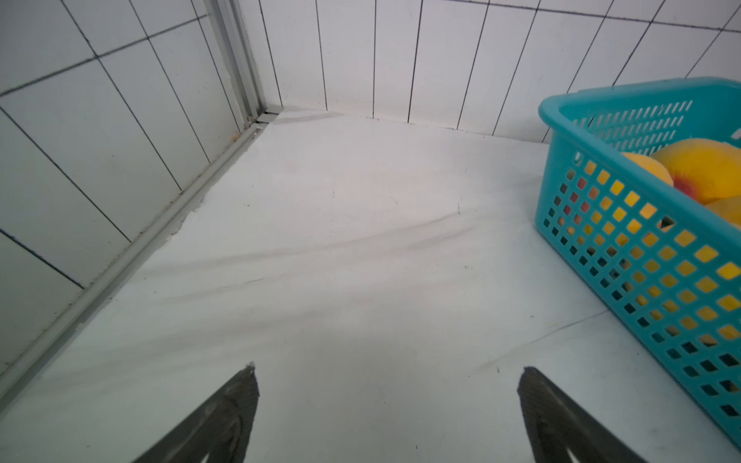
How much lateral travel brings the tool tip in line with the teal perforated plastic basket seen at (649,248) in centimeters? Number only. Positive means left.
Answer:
-17.5
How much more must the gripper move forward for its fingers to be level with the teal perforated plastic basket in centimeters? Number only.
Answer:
8.3
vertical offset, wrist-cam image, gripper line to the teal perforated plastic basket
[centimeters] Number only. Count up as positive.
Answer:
0.3
